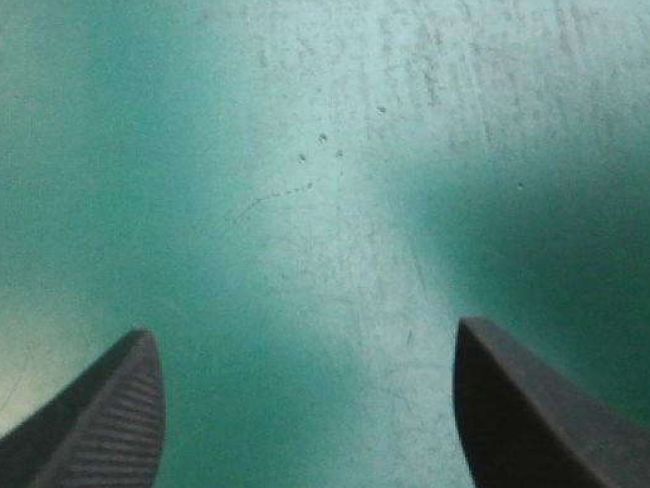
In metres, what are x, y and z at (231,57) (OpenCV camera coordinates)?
(-0.043, -0.087, 0.283)

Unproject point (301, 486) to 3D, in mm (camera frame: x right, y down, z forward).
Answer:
(-10, 99, 262)

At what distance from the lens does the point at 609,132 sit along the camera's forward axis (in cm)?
28.8

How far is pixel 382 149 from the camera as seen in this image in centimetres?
28.1

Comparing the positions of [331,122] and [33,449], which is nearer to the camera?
[33,449]

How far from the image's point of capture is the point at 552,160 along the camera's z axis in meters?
0.285

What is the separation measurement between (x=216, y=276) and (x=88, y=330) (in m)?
0.058

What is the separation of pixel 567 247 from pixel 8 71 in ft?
0.869

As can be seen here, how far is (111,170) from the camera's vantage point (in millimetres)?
274

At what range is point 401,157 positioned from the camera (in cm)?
28.1

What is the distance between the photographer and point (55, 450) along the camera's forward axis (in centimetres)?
7.8

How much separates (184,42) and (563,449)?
0.838 ft

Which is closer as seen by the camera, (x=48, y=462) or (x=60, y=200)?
(x=48, y=462)

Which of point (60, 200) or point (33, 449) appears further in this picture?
point (60, 200)

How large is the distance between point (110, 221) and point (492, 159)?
173mm

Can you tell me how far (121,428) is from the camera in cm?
9.6

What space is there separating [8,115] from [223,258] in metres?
0.118

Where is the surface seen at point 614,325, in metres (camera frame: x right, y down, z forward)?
(0.125, 0.035, 0.279)

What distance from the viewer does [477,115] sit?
28.5cm

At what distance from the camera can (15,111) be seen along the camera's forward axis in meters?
0.276
